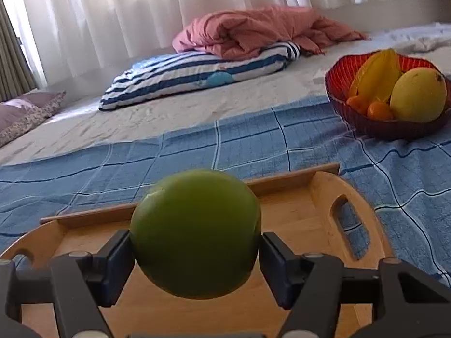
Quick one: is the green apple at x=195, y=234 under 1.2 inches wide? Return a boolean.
False

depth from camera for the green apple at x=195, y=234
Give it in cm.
Approximately 11.7 centimetres.

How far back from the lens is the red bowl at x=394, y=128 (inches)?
Approximately 16.8 inches.

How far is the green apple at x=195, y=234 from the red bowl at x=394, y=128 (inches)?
Approximately 16.2 inches.

